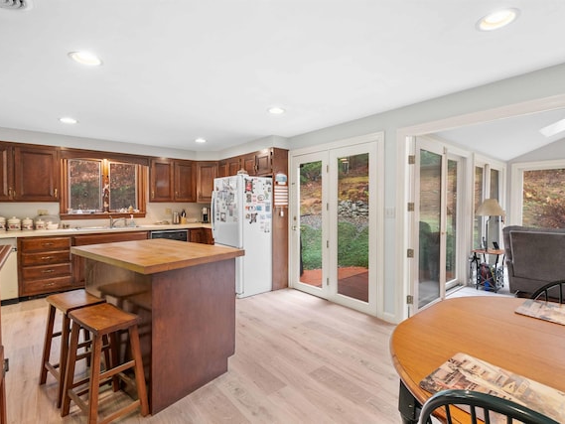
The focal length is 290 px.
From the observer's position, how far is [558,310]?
4.57ft

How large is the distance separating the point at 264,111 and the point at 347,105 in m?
0.88

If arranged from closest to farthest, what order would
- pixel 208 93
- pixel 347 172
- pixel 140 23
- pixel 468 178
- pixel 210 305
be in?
pixel 140 23, pixel 210 305, pixel 208 93, pixel 347 172, pixel 468 178

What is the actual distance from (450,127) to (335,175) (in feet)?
4.68

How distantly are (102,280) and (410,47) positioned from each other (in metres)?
2.77

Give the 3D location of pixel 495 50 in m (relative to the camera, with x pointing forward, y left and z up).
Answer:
(1.90, -1.40, 1.06)

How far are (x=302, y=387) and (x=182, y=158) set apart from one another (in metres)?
4.56

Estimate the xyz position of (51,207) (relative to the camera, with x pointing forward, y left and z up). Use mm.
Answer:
(4446, 3461, 75)

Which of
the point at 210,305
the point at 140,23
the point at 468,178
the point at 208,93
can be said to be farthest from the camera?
the point at 468,178

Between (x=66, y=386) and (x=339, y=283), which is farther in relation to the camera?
(x=339, y=283)

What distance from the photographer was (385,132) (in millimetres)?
3180

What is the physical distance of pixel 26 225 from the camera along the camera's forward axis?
4150 mm

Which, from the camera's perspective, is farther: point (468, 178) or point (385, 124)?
point (468, 178)

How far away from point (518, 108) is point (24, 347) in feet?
15.3

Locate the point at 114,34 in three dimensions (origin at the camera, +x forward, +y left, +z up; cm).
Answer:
(176, 100, 106)

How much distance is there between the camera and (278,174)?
429 cm

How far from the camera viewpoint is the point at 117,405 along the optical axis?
192 cm

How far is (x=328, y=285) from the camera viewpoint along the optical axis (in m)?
3.93

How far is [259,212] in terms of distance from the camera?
419 centimetres

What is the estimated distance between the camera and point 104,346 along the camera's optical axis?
7.09 ft

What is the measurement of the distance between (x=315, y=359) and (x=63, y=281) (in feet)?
12.0

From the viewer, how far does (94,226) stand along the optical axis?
4755mm

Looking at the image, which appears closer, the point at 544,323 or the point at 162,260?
the point at 544,323
